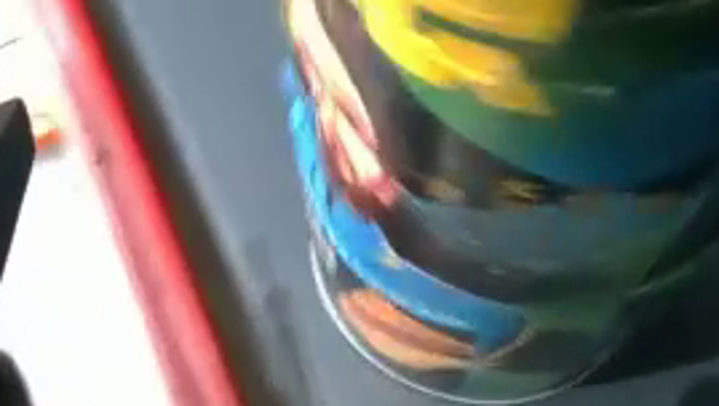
How much more distant than point (519, 188) is point (252, 284)?

About 9.3 cm.

Looking at this photo, what's the depth of point (212, 188)?

About 18.4 cm.

Taking point (549, 198) as the reference, how far behind it is point (268, 172) in depth?

About 9.7 cm.

What's the distance from my viewpoint to point (159, 161)?

About 18.9 cm.

Guess how far point (290, 380) is from the lens.

About 17.2 cm.

